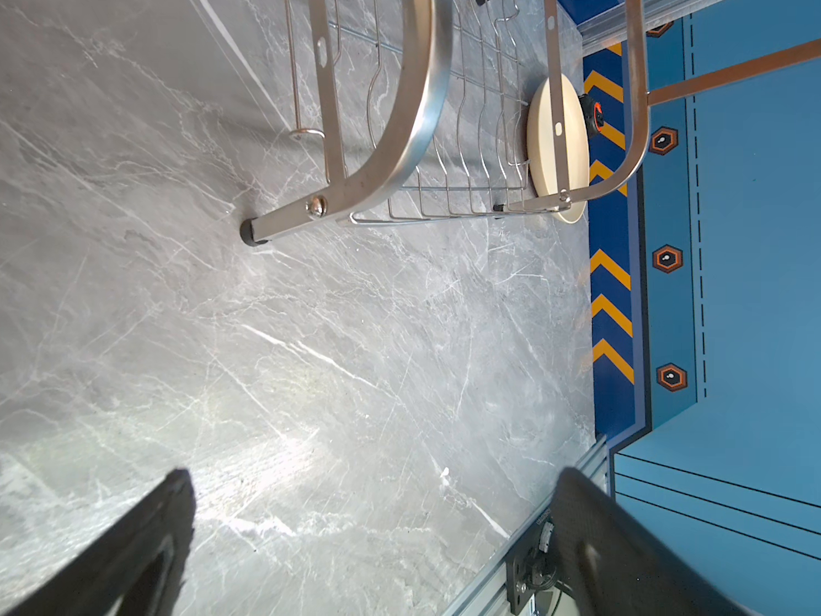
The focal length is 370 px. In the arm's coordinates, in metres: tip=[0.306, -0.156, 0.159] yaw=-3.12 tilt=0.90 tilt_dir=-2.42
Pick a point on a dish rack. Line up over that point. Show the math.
Dish rack: at (443, 67)
Going straight down, the gripper lands at: (182, 393)
Offset right in the picture: about 0.027 m
Offset up in the picture: about 0.114 m
Picture right, in the arm's axes = (cos(yaw), sin(yaw)) = (cos(-3.12), sin(-3.12)) = (-1.000, -0.022)
Picture up, in the arm's axes = (-sin(yaw), cos(yaw)) = (0.022, -1.000)
Move = offset right * picture right + offset up * picture up = 0.027 * (-1.000, -0.022) + 0.114 * (0.022, -1.000) = (-0.024, -0.115) m
Target = tip + move = (0.306, -0.156) + (-0.024, -0.115) = (0.282, -0.271) m
Length of the move = sqrt((-0.024)^2 + (-0.115)^2) = 0.117 m
Lined up to begin with (within 0.02 m)? 0.117 >= 0.02, so no
